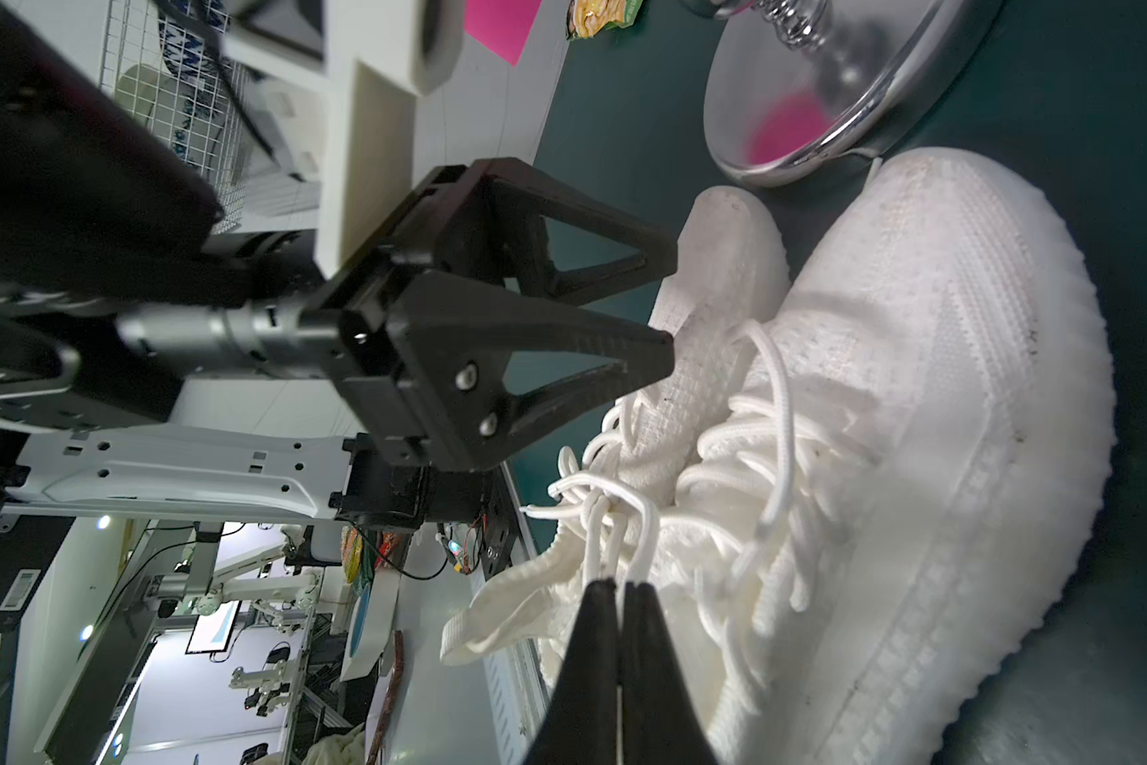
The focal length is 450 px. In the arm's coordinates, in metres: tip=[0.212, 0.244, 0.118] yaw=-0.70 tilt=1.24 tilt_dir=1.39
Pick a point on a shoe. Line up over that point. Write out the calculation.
Shoe: at (727, 283)
Going straight down, the gripper lands at: (728, 616)
Error right in the image: about -0.014 m
Error up in the image: about 0.123 m
Image right, in the arm's axes = (cos(yaw), sin(yaw)) = (cos(-0.70), sin(-0.70)) = (0.765, -0.644)
Image up, in the arm's axes = (-sin(yaw), cos(yaw)) = (0.644, 0.765)
Move = error right * image right + error up * image up = -0.014 * (0.765, -0.644) + 0.123 * (0.644, 0.765) = (0.069, 0.103) m
Target = tip + move = (0.212, 0.244) + (0.069, 0.103) = (0.281, 0.347) m
Distance to move = sqrt(0.069^2 + 0.103^2) = 0.124 m
Lined up already (within 0.02 m)? 0.124 >= 0.02, so no
